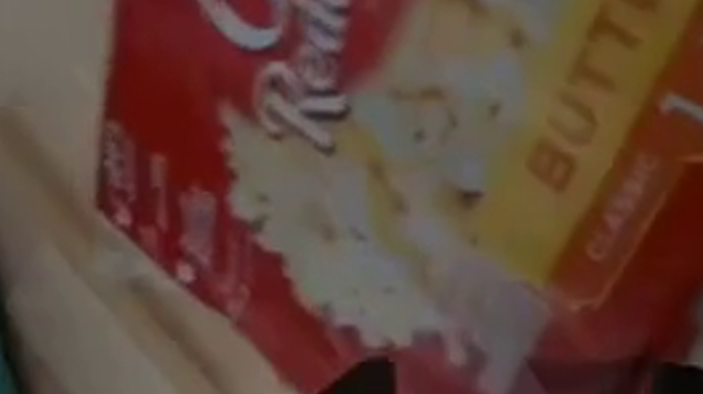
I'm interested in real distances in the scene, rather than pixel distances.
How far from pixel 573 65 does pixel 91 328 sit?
14.3 centimetres

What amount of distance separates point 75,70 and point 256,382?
0.230 feet

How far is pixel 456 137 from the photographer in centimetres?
11.1

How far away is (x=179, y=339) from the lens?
0.188 m

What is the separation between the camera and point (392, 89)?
11.5 cm

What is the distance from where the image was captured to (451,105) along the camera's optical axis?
110 millimetres

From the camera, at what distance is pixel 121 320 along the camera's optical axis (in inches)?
7.77

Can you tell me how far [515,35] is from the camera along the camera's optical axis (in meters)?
0.102

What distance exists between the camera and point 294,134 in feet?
0.414

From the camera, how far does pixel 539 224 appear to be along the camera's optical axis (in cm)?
10.6

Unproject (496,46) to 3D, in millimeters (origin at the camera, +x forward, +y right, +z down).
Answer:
(103, 18, -18)

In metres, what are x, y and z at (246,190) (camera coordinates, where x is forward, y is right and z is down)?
(0.134, -0.015, -0.001)

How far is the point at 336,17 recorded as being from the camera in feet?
0.382

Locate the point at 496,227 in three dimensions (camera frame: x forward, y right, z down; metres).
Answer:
(0.110, 0.019, 0.004)

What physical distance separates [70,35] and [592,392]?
118mm

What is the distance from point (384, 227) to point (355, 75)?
0.021m
